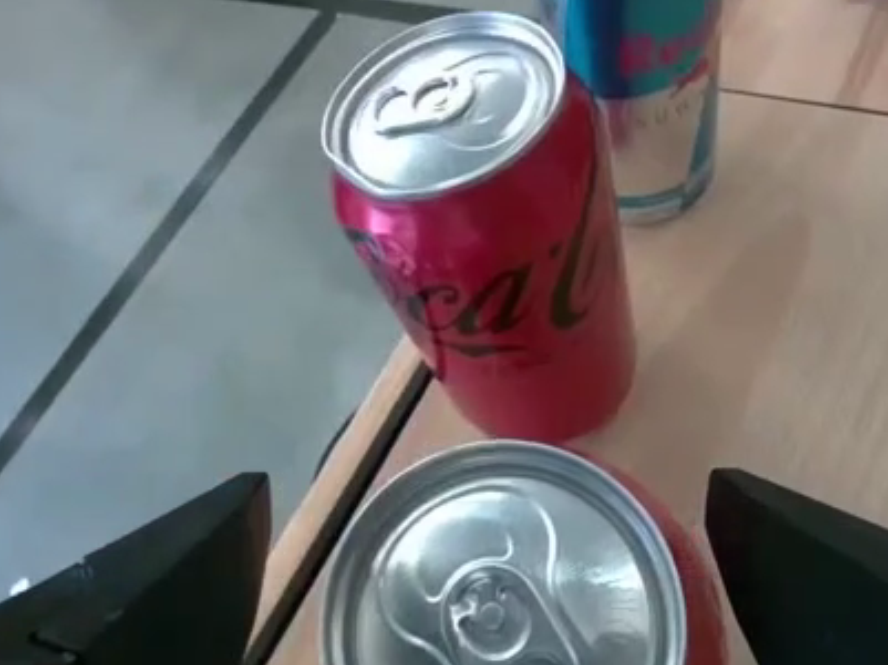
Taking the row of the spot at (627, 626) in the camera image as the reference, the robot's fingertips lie above it.
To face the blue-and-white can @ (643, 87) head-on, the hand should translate 0.052 m right and 0.065 m up.
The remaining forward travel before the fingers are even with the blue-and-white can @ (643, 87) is 0.131 m.
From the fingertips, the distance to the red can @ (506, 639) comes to 0.030 m.
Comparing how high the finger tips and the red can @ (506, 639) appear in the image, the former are higher.
